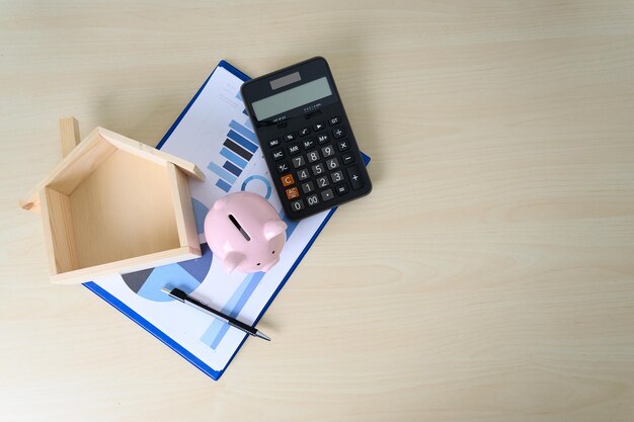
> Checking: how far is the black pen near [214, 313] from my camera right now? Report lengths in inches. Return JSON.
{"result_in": 33.8}
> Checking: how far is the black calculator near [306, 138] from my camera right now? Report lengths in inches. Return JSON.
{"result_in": 34.3}
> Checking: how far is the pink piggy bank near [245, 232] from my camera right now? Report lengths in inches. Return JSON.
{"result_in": 30.5}
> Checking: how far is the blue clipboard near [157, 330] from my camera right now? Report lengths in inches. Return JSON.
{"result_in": 34.1}
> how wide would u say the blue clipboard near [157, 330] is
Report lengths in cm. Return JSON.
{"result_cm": 22.9}
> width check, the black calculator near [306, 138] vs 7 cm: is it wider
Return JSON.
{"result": true}
